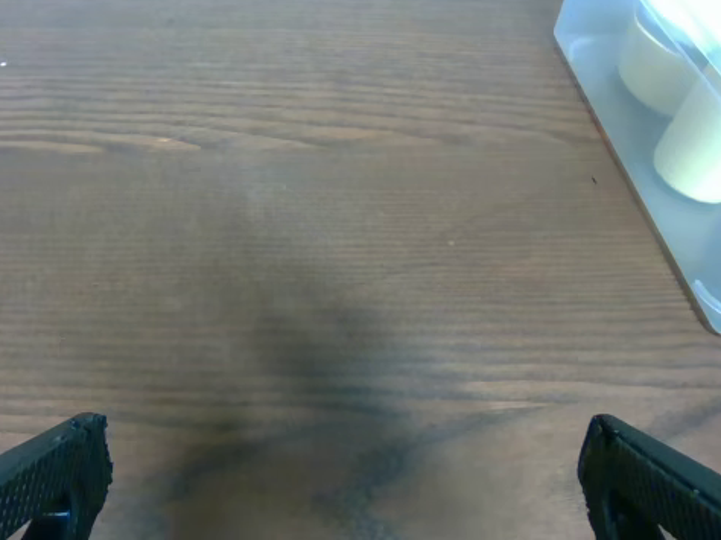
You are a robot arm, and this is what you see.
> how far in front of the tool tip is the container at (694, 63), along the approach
Estimated 20.8 cm.
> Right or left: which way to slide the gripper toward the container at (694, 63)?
The container at (694, 63)? right.
